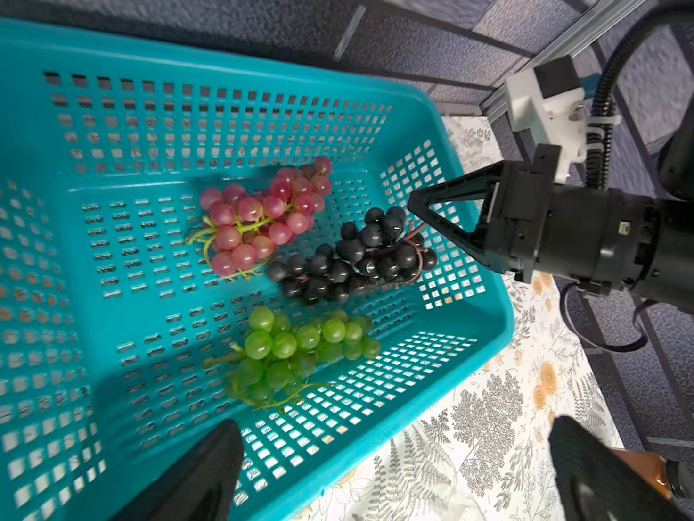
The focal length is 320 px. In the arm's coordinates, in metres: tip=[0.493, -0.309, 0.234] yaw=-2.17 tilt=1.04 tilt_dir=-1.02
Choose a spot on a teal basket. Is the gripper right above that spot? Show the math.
Teal basket: at (90, 128)
Spot straight below the gripper: (248, 420)
Offset right in the image ≈ -0.132 m
Offset up in the image ≈ 0.158 m
Image right, in the arm's axes = (cos(yaw), sin(yaw)) = (cos(-2.17), sin(-2.17)) = (-0.564, -0.826)
Image up, in the arm's axes = (-sin(yaw), cos(yaw)) = (0.826, -0.564)
Move = offset right * image right + offset up * image up = -0.132 * (-0.564, -0.826) + 0.158 * (0.826, -0.564) = (0.205, 0.020) m
New position = tip + move = (0.493, -0.309) + (0.205, 0.020) = (0.698, -0.289) m
Length of the move = sqrt(0.205^2 + 0.020^2) = 0.206 m
Lined up (within 0.02 m)? 0.206 >= 0.02, so no
